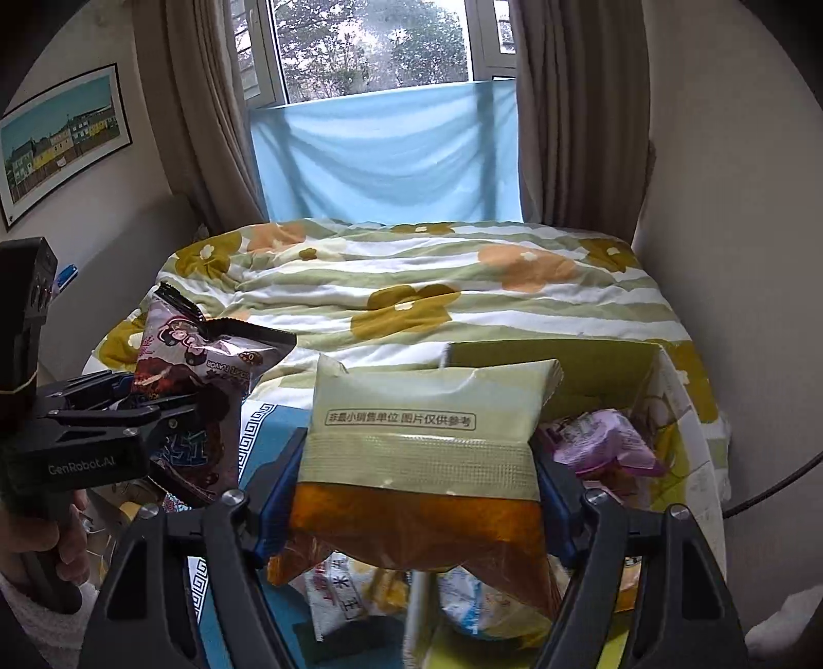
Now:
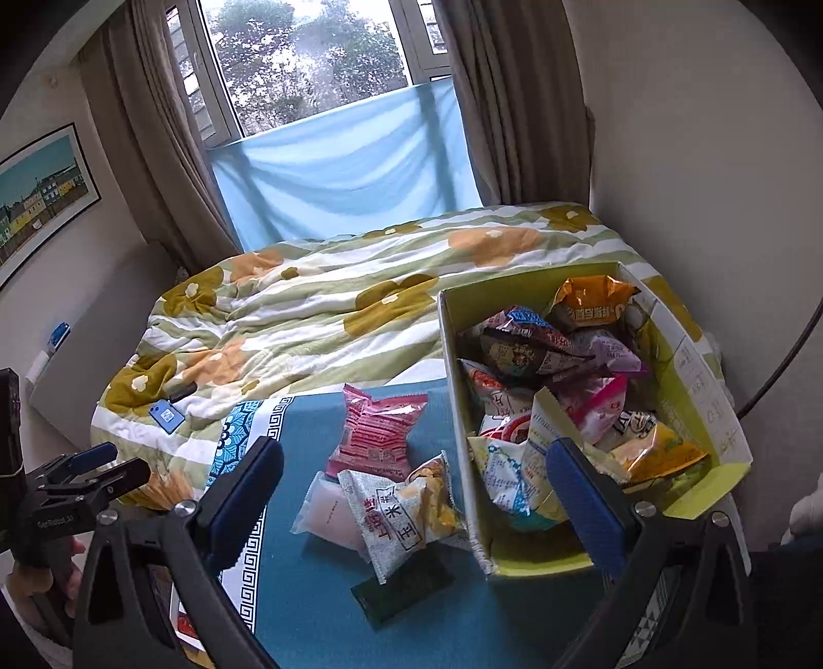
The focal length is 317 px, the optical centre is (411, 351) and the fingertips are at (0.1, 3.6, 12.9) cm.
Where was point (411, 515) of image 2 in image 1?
[358, 590]
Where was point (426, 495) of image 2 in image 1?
[379, 574]
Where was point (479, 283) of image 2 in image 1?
[496, 342]
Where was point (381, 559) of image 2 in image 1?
[322, 619]
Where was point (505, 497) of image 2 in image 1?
[457, 609]
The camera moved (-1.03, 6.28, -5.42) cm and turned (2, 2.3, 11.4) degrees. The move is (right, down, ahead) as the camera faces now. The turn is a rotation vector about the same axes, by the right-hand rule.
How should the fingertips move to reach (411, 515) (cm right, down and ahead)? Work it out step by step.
Same point in image 1: (358, 590)
Lens distortion: too large to triangulate
Depth ≈ 24.5 cm
Right of the camera ≈ 0.0 cm
Down from the camera ≈ 14.1 cm
Offset = (right, down, depth) - fingertips = (0.0, 14.1, 24.5) - (0.1, 3.6, 12.9) = (-0.1, 10.5, 11.6) cm
Between the fingers? no
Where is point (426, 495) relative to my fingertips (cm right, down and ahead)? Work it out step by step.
Same point in image 1: (379, 574)
Lens distortion: too large to triangulate
Depth ≈ 25.7 cm
Right of the camera ≈ 1.3 cm
Down from the camera ≈ 12.6 cm
Offset = (right, down, depth) - fingertips = (1.3, 12.6, 25.7) - (0.1, 3.6, 12.9) = (1.2, 9.0, 12.8) cm
Between the fingers? no
